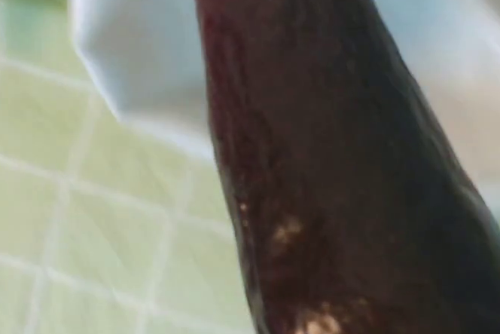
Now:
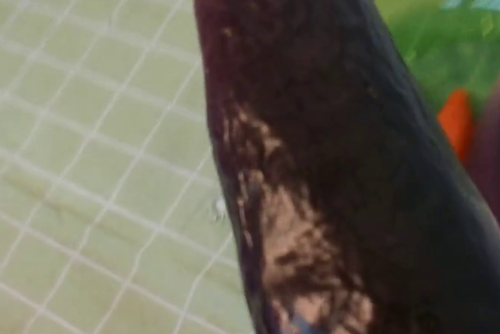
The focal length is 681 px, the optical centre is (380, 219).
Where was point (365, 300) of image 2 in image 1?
moved
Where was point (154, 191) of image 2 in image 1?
out of view
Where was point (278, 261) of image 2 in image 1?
moved
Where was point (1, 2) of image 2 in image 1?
out of view
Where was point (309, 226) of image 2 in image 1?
moved
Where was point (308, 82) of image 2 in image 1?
moved
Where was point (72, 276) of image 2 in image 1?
out of view
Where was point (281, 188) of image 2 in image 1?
moved
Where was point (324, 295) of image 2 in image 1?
moved
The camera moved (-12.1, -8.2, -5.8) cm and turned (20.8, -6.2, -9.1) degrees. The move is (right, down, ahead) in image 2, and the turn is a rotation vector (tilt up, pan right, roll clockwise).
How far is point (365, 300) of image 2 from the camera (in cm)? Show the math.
In image 1: it moved, so can't triangulate
Depth ≈ 8.2 cm
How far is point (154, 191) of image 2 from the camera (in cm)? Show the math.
In image 1: out of view, so can't triangulate
Depth ≈ 44.8 cm
